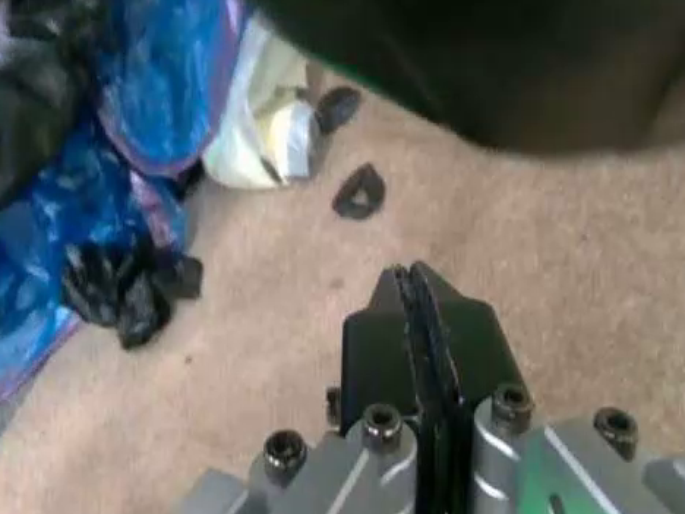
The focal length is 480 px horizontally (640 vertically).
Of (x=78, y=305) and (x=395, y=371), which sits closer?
(x=395, y=371)

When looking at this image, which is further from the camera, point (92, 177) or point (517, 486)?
point (92, 177)

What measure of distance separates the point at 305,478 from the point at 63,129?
56.6 centimetres

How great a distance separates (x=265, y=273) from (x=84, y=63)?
259 mm

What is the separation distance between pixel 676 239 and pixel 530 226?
0.346 ft

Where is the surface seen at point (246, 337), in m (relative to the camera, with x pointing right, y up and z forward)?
(-0.100, -0.064, 0.500)

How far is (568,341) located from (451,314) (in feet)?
0.89

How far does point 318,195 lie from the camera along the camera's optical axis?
0.55m

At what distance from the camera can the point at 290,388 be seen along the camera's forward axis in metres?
0.45

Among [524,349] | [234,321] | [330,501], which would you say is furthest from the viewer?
[234,321]

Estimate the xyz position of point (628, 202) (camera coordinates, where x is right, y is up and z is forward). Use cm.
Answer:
(22.6, 3.2, 37.0)

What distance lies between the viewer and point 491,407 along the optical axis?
3.49 inches

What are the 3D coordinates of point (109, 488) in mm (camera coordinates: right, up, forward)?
(-240, -179, 485)

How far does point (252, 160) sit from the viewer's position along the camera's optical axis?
0.57m

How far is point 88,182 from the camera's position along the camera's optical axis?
1.901 ft

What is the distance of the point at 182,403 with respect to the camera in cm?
49.8

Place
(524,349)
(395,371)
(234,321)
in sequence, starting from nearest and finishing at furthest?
(395,371) < (524,349) < (234,321)

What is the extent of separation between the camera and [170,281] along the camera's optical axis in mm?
573

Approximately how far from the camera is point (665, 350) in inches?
12.13

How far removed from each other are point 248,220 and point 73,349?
261mm

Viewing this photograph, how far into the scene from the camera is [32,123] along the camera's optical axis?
0.52 m

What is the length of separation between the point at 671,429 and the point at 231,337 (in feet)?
1.29

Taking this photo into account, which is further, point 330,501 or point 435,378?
point 435,378
